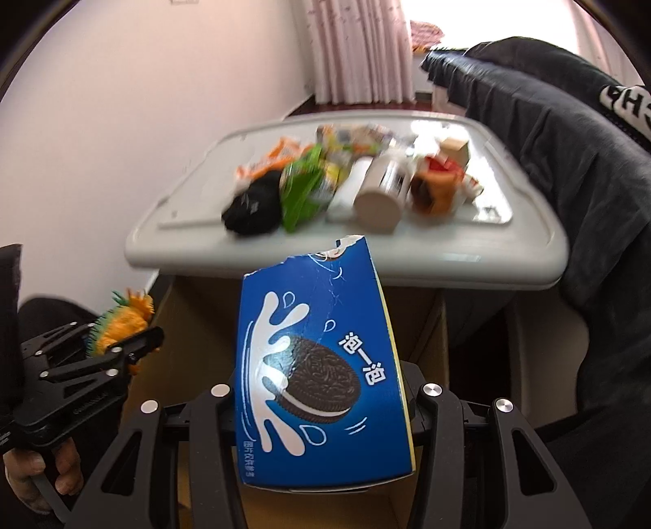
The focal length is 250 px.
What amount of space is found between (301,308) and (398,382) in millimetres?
37

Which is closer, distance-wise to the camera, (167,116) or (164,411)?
(164,411)

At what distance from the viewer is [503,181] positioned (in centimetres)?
27.4

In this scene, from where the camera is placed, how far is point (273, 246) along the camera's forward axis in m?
0.243

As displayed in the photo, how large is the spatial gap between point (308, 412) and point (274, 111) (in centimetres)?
163.3

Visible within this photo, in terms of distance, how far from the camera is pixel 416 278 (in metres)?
0.214

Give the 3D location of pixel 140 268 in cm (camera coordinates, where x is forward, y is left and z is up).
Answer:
(29.7, 28.0, 2.1)

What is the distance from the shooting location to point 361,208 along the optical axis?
8.69 inches

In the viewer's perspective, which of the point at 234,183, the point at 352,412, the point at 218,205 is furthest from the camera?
the point at 234,183

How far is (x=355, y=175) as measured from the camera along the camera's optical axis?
281 millimetres

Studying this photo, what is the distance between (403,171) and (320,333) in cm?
21.7

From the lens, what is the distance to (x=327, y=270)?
0.086 metres

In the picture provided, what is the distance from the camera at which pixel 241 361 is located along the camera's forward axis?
7.0 centimetres

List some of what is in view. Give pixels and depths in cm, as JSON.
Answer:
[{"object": "cardboard box", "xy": [203, 325], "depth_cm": 38.1}, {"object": "dinosaur", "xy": [121, 318], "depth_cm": 13.8}, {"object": "torn blue cookie box", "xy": [321, 366], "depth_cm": 6.8}]

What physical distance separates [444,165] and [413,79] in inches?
80.66

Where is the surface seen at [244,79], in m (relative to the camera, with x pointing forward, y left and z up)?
(0.897, 0.424, 1.024)

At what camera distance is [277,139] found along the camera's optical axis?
45.1 centimetres

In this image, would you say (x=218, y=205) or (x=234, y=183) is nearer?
(x=218, y=205)
